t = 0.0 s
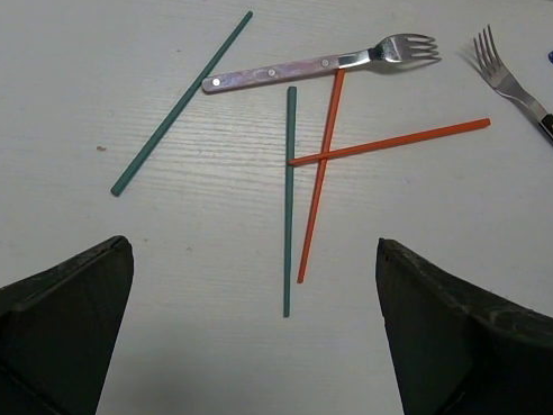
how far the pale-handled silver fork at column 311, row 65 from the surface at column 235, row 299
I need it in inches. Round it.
Straight-line distance, the pale-handled silver fork at column 311, row 65 to the surface at column 235, row 299: 8 in.
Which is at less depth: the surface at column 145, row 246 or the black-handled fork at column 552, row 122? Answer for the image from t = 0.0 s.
From the camera's viewpoint, the closer of the surface at column 145, row 246 and the black-handled fork at column 552, row 122 is the surface at column 145, row 246.
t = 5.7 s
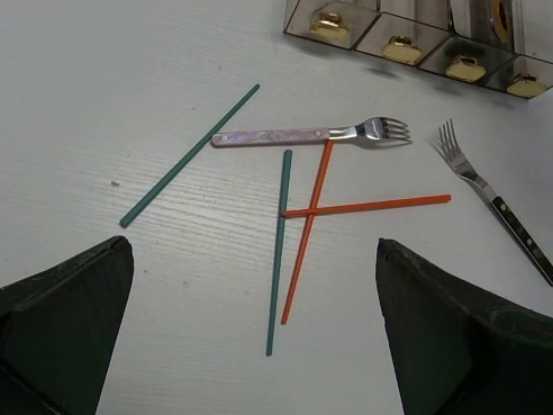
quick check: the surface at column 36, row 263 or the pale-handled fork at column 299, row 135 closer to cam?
Looking at the surface at column 36, row 263 and the pale-handled fork at column 299, row 135, what sits nearer the lens is the surface at column 36, row 263.
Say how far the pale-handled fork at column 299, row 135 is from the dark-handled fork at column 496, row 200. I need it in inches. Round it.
Straight-line distance, the pale-handled fork at column 299, row 135 to the dark-handled fork at column 496, row 200: 9 in.
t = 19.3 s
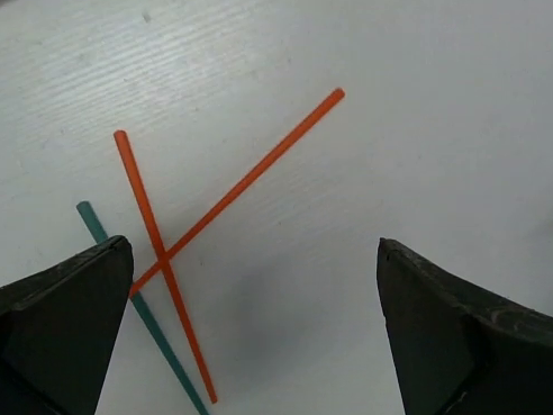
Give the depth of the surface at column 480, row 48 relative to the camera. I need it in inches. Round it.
Relative to the camera, the surface at column 480, row 48 sits at a depth of 12 in.
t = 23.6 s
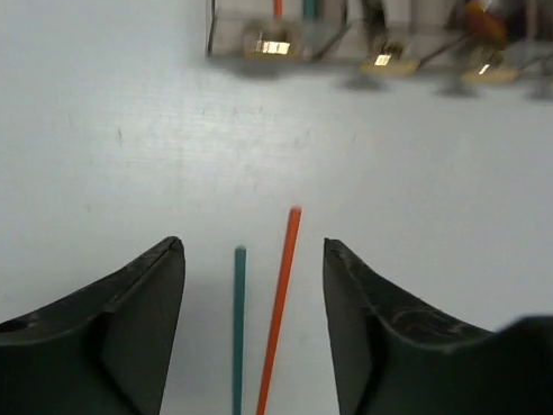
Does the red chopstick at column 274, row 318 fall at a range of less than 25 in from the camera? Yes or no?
yes
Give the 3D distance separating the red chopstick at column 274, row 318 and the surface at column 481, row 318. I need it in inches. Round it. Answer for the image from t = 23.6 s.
A straight line from the red chopstick at column 274, row 318 to the surface at column 481, row 318 would be 7 in long.
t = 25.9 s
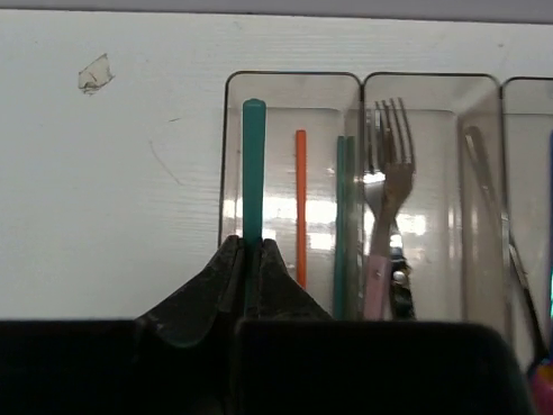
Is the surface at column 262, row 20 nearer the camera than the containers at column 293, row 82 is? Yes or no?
no
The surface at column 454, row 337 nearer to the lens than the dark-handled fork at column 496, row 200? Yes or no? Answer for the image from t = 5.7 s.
yes
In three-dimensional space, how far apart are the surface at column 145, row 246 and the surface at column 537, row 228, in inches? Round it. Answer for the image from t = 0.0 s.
Straight-line distance, the surface at column 145, row 246 to the surface at column 537, row 228: 13 in.
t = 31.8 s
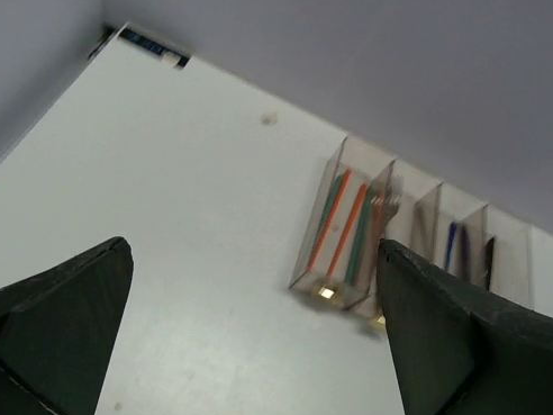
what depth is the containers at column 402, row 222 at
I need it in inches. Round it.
The distance between the lens and the containers at column 402, row 222 is 26 in.
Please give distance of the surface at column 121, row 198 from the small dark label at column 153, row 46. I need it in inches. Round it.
A string stretched from the surface at column 121, row 198 to the small dark label at column 153, row 46 would measure 11 in.
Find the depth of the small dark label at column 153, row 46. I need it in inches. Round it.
The camera sees the small dark label at column 153, row 46 at a depth of 26 in.
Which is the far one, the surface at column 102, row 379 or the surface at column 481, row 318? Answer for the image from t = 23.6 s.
When the surface at column 102, row 379 and the surface at column 481, row 318 are compared by camera distance, the farther is the surface at column 481, row 318.
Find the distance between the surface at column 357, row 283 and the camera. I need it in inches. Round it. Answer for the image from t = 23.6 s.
The surface at column 357, row 283 has a depth from the camera of 4 in.
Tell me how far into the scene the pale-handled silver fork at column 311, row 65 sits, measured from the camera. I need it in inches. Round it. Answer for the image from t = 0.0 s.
From the lens, the pale-handled silver fork at column 311, row 65 is about 14 in away.
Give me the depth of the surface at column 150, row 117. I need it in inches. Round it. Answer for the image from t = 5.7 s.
The z-distance from the camera to the surface at column 150, row 117 is 16 in.
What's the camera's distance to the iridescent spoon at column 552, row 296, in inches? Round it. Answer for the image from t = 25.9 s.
The iridescent spoon at column 552, row 296 lies at roughly 12 in from the camera.
